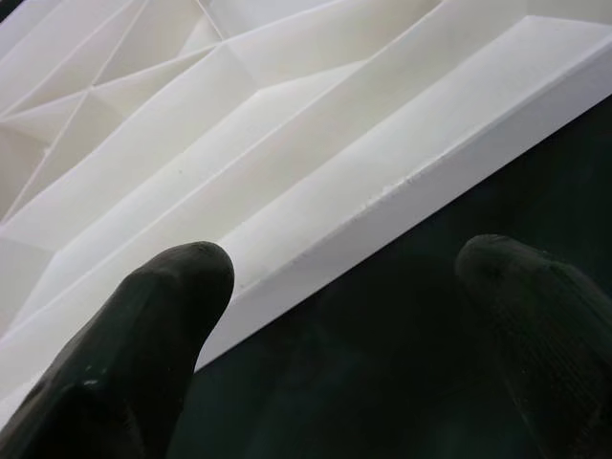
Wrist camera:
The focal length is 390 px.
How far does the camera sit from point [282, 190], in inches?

6.0 in

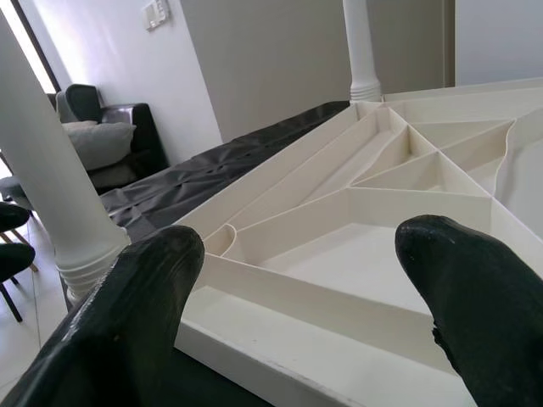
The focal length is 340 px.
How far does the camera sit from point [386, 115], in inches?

17.3 in

